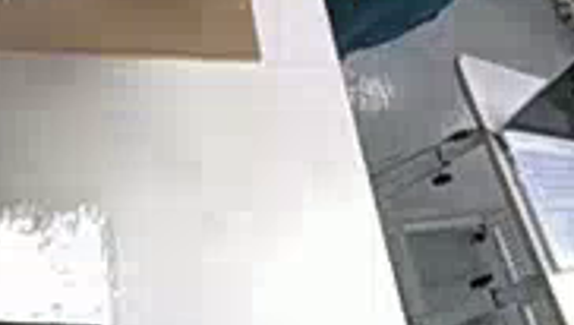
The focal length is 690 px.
How far back from the lens is the spot at column 553, row 235? Use m. Leave out the unit. 1.034
depth check: the spot at column 4, row 285 beyond the spot at column 313, row 190? No.
distance camera the spot at column 313, row 178
Use m. Leave out the unit. 0.548
Estimate the distance that separates the spot at column 313, row 178 and the spot at column 313, row 190. Use m. Leave out the unit. 0.011
